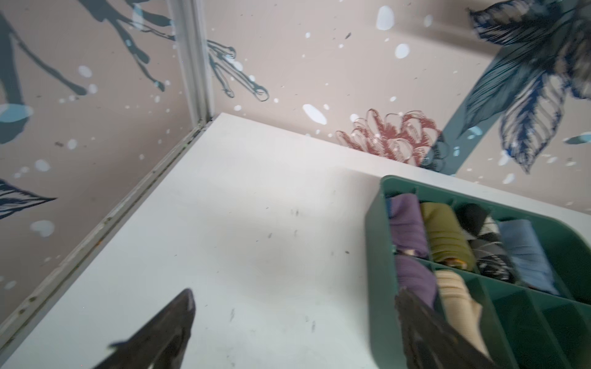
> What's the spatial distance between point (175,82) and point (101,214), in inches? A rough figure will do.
Estimated: 10in.
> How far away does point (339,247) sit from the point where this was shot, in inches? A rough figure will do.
Its depth is about 13in.
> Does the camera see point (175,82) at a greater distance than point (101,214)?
yep
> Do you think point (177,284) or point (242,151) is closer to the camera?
Point (177,284), it seems.
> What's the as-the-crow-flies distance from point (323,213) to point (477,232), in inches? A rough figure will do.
About 9in, straight-line.
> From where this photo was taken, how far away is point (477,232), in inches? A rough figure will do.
The camera is 11in from point (477,232).
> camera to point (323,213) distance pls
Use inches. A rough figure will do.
The camera is 14in from point (323,213).
